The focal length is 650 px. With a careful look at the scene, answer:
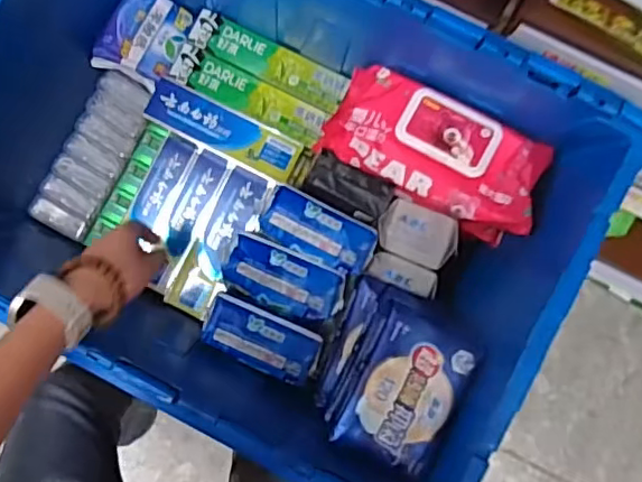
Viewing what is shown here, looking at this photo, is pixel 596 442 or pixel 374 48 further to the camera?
pixel 596 442

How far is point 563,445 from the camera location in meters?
1.439

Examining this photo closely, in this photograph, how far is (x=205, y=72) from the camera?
2.451 feet

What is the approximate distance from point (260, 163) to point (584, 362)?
96.0cm

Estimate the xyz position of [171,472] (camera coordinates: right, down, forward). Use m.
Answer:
(-0.319, 0.485, 1.365)

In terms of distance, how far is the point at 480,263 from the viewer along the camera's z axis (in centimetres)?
74.6

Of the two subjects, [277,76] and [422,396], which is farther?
[277,76]

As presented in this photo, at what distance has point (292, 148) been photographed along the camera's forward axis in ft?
2.489

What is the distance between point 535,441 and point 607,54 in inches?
39.80

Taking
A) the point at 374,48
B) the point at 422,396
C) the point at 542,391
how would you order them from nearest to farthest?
the point at 422,396 < the point at 374,48 < the point at 542,391

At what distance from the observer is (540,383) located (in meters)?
1.419

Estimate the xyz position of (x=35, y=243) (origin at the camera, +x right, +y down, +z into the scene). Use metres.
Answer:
(-0.376, 0.004, 0.809)

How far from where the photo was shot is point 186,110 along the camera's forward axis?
74.9 centimetres

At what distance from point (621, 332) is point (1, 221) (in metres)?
1.221

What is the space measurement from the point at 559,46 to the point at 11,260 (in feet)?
2.226

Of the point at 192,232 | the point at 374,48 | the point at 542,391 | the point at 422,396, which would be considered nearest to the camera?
the point at 422,396

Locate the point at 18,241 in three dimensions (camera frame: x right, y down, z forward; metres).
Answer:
(-0.398, 0.002, 0.805)

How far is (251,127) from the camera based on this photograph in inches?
29.64

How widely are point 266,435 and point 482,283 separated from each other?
28.8cm

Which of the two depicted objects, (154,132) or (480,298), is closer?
(480,298)

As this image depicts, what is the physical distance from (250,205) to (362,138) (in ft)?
0.667

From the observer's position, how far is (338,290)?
28.21 inches

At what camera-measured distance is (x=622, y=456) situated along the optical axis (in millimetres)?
1456
